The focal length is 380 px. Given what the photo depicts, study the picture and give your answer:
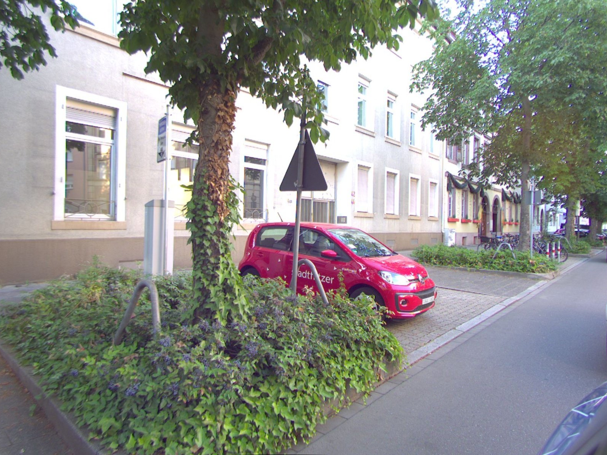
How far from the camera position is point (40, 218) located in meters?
7.11

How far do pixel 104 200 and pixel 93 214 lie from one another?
1.41ft

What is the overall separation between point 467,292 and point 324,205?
8.24 meters

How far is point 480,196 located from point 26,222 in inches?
1111

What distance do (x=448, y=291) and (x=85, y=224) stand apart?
8058 mm

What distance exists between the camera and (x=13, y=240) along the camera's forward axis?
674 cm

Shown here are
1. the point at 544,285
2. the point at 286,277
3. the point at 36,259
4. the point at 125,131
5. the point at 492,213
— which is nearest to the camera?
the point at 286,277

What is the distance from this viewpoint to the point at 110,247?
8098 millimetres

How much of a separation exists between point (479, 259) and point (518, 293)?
164 inches

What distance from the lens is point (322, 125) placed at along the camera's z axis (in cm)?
324

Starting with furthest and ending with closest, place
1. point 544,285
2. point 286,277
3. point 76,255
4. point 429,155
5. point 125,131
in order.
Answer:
point 429,155 → point 544,285 → point 125,131 → point 76,255 → point 286,277

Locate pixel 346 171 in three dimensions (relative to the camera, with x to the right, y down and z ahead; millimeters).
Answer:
(1744, -2192, 15365)

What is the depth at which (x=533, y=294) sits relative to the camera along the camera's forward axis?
886cm

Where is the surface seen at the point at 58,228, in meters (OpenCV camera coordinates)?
(-4.97, 0.02, 7.37)

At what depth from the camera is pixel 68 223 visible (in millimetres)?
7459

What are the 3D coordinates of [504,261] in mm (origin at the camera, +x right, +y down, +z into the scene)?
(6275, 1003, 12195)

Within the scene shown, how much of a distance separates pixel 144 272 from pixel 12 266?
300 centimetres

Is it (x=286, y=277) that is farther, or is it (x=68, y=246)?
(x=68, y=246)

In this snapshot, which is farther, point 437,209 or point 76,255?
point 437,209

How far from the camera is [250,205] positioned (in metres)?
13.9

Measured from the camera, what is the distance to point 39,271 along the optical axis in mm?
7060

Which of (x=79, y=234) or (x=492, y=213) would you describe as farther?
(x=492, y=213)

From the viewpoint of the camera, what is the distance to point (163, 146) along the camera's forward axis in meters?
13.2
